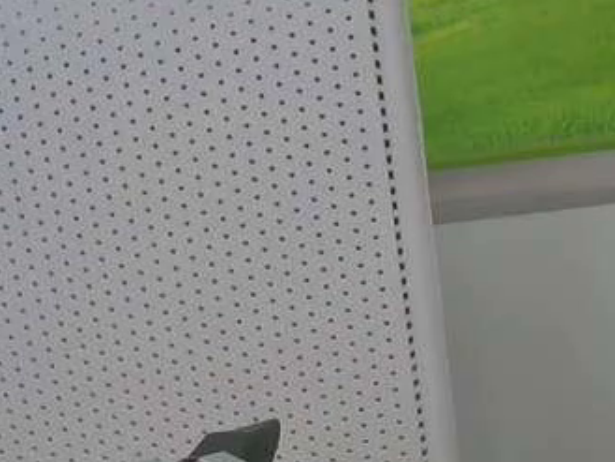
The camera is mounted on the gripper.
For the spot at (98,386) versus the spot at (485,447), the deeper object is the spot at (485,447).
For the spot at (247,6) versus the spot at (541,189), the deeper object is the spot at (541,189).
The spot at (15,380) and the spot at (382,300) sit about 36cm from each other.
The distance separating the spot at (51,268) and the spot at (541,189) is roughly 74cm.
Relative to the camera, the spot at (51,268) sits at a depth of 72cm.
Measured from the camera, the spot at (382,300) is 67cm away.
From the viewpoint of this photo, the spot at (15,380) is 75cm away.
